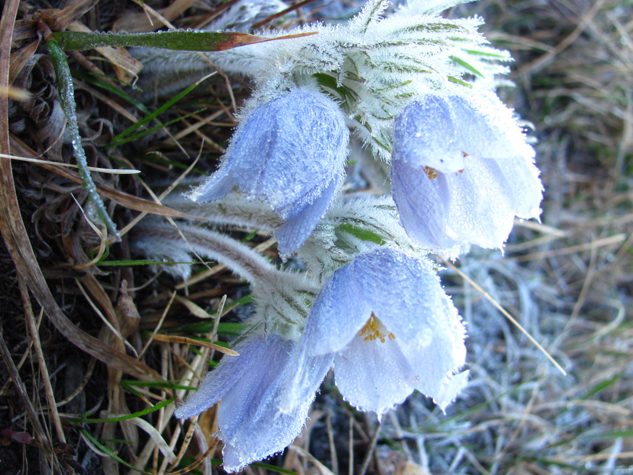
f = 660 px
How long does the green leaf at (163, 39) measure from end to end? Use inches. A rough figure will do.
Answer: about 2 in
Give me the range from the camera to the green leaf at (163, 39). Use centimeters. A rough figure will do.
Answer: about 15 cm
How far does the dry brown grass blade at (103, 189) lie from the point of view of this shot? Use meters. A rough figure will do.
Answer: about 0.17 m
